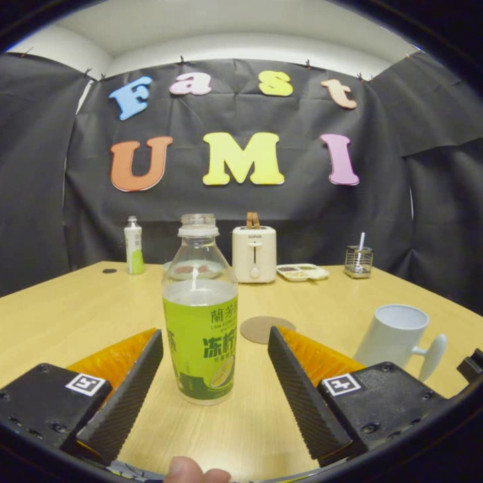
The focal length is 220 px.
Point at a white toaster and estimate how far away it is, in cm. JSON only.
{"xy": [253, 253], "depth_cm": 55.0}
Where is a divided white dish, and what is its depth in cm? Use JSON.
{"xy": [303, 272], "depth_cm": 60.7}
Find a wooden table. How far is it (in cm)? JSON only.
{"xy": [72, 315], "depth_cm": 33.8}
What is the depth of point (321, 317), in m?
0.340
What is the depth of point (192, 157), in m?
0.836
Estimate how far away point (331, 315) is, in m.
0.342
